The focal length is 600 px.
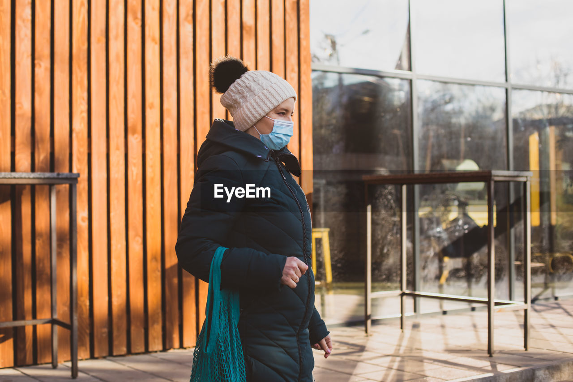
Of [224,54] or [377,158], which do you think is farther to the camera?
[377,158]

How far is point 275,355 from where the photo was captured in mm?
1855

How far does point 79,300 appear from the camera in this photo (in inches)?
177

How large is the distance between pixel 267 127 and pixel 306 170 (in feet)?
11.3

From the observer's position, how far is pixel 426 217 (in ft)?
21.3

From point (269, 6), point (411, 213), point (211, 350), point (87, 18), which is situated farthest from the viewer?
point (411, 213)

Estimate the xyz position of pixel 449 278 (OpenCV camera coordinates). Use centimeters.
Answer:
(180, 97, 660)

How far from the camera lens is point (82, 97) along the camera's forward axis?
4.52 meters

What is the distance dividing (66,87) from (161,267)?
61.6 inches

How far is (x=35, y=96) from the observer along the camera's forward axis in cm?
436

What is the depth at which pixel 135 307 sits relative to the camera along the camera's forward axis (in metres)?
4.68

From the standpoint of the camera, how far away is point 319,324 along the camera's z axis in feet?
7.29

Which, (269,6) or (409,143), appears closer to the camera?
(269,6)

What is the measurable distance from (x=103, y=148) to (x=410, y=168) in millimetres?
3296

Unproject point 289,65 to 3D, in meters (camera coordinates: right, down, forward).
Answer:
(0.03, -1.15, 5.47)

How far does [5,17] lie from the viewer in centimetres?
427

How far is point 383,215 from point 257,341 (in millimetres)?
4561

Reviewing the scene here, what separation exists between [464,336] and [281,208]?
4.02 m

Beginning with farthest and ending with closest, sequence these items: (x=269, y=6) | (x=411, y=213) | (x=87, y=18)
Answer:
(x=411, y=213) → (x=269, y=6) → (x=87, y=18)

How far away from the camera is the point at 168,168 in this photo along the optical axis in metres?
4.83

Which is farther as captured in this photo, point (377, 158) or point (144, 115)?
point (377, 158)

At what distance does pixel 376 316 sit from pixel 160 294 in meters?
2.40

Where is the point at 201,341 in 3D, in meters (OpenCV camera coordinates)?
(-0.27, 0.47, 1.87)
